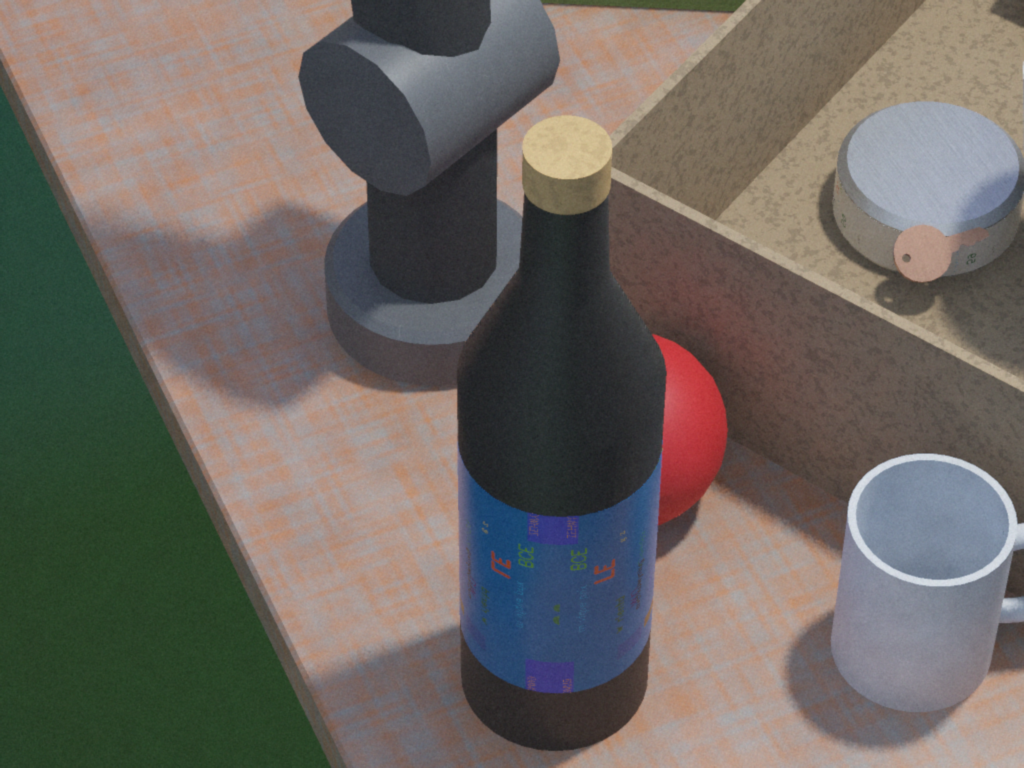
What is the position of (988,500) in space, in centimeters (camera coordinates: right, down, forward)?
(18.8, 4.6, 125.6)

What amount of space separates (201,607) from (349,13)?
2.818 feet

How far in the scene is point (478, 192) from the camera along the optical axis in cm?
133.6

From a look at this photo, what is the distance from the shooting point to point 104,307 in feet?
8.242

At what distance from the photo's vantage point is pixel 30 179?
2.604 m

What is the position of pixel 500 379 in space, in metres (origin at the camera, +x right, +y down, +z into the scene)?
(-0.004, -0.002, 1.123)

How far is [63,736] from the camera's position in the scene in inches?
88.43

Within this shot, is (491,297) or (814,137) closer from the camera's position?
(491,297)

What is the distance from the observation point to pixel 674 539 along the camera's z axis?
133.6cm

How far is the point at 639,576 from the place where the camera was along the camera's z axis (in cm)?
120.5

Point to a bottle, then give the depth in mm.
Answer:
(559,467), 1132 mm

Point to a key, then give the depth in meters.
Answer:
(930, 250), 1.400 meters

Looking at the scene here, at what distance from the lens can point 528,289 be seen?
3.617 feet

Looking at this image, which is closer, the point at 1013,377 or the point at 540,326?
the point at 540,326

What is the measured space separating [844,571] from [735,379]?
0.122 m

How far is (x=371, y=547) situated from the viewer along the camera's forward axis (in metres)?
1.333

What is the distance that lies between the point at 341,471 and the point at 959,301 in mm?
289

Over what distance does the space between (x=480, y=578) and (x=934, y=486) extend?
0.638ft

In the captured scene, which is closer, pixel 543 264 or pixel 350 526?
pixel 543 264
